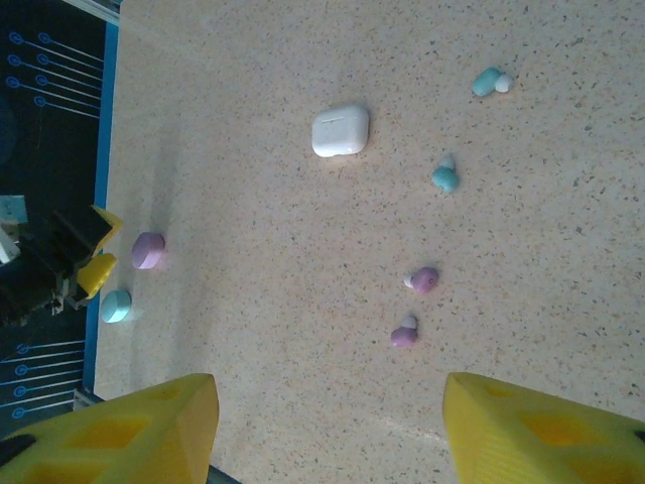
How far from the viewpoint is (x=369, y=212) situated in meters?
0.360

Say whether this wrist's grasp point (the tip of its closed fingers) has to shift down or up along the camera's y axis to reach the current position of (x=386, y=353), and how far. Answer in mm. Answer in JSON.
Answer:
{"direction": "down", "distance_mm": 58}

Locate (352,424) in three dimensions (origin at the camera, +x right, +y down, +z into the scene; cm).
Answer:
(2.6, 16.2, 35.9)

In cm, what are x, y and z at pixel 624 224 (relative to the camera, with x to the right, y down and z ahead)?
(18.8, -1.4, 24.5)

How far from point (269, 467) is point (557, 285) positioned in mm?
338

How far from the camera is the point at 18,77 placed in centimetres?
65.8

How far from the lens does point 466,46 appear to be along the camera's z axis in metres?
0.313

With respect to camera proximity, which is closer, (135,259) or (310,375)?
(310,375)

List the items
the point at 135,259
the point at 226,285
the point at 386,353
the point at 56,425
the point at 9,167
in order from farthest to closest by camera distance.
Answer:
the point at 9,167, the point at 135,259, the point at 226,285, the point at 386,353, the point at 56,425

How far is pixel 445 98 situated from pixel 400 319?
187 millimetres

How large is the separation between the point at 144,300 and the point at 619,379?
0.578 metres

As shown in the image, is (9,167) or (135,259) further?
(9,167)

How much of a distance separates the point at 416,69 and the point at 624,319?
0.244m

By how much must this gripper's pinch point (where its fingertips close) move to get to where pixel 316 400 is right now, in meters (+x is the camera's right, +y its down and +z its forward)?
(-0.008, 0.117, 0.293)

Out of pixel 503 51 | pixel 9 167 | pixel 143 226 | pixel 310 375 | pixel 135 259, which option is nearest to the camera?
pixel 503 51

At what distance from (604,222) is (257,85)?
37.8 cm

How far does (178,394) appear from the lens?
0.078m

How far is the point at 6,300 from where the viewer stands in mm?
369

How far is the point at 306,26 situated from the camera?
42.0 cm

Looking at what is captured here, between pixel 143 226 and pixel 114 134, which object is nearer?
pixel 143 226

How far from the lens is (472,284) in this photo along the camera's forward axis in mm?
300

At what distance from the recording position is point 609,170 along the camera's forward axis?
0.251m

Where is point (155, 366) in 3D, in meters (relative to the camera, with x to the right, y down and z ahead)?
(-0.244, 0.174, 0.568)

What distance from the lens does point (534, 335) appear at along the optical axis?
10.71 inches

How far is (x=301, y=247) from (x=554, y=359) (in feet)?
0.791

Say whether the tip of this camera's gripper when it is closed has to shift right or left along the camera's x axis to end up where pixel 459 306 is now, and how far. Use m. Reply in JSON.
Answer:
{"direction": "right", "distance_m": 0.103}

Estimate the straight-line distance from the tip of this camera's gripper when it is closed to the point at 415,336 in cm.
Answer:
24.2
